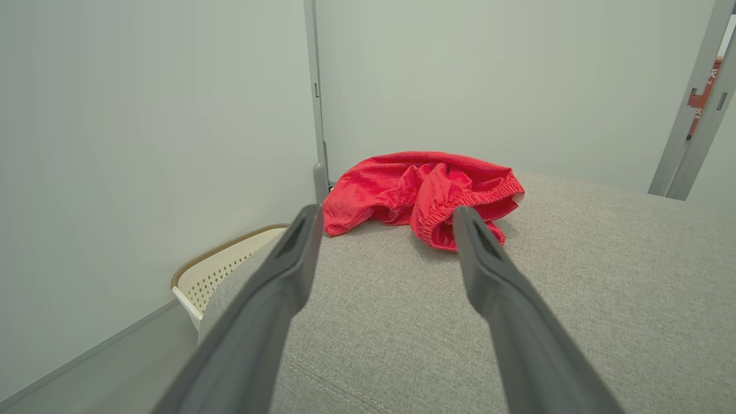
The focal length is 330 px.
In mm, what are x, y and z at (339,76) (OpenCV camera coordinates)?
(-95, -431, 1062)

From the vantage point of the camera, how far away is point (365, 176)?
0.465m

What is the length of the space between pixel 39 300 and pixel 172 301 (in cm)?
23.6

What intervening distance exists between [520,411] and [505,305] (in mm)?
21

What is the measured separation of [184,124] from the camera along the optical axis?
0.634 metres

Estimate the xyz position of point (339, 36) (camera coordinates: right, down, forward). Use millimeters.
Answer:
(-88, -531, 995)

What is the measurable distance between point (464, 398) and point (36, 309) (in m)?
0.695

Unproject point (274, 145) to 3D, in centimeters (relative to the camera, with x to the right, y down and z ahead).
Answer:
(-23.6, -15.7, 82.2)

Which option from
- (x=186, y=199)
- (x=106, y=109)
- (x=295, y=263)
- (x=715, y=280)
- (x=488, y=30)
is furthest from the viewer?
(x=488, y=30)

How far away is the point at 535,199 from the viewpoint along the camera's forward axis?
459mm

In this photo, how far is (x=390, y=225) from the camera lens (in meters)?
0.417

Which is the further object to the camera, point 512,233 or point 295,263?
point 512,233

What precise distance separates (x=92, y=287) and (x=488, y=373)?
27.13 inches

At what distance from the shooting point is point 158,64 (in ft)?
1.852

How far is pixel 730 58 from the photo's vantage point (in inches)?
22.53

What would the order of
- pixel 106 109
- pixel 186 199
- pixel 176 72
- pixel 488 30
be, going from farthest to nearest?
pixel 488 30
pixel 186 199
pixel 176 72
pixel 106 109

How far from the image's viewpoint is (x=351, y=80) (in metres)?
1.042

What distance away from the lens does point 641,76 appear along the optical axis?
0.661 metres

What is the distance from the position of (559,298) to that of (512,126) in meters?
0.656

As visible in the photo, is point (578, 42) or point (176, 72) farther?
point (578, 42)

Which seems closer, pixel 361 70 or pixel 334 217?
pixel 334 217

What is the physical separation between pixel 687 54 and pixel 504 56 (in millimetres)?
360

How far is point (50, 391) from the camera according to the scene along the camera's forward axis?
0.570 metres
